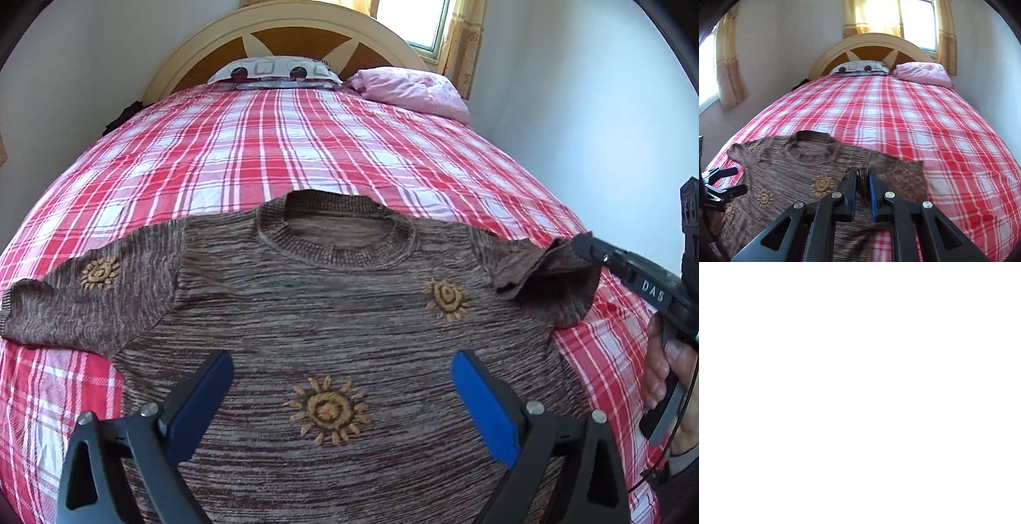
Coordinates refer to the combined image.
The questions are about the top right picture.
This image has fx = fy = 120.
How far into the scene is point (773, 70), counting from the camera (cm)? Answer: I'd estimate 133.1 cm.
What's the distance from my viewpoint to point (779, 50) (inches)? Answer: 51.4 in from the camera.
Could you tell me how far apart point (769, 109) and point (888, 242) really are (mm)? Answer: roughly 972 mm
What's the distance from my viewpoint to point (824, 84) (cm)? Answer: Somewhere near 102.9 cm.
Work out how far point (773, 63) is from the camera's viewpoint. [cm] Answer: The camera is 128.2 cm from point (773, 63).
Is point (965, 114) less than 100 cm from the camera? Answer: yes
